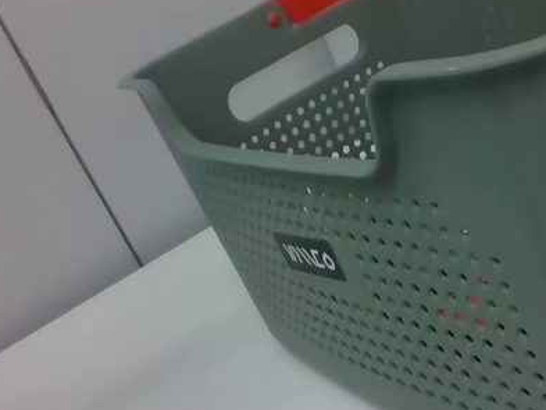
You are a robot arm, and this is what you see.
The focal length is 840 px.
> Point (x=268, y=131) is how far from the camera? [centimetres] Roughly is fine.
about 57 centimetres
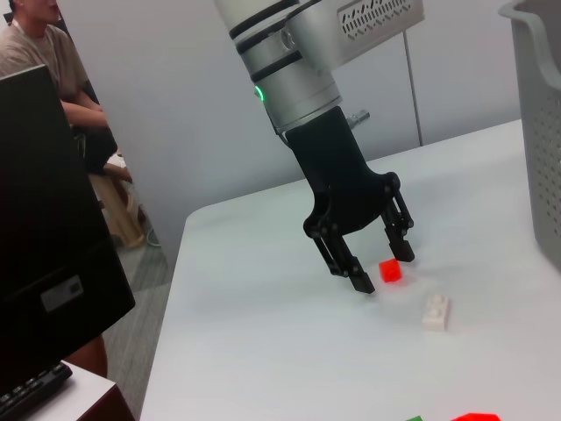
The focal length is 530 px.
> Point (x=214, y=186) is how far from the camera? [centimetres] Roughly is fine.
about 76 centimetres
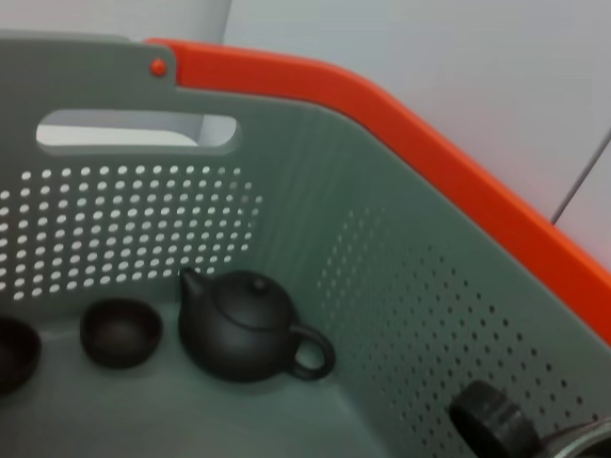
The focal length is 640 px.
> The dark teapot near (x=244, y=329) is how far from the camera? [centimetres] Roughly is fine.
about 40 centimetres
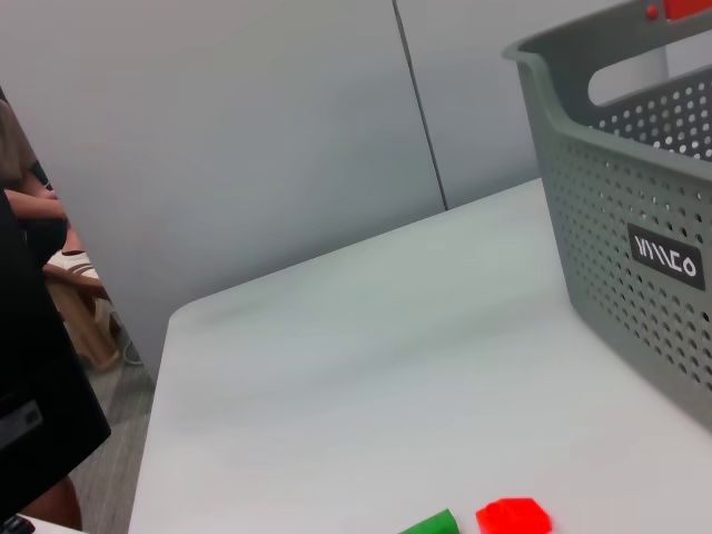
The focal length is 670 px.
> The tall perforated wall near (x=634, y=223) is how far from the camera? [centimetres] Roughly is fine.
about 34 centimetres
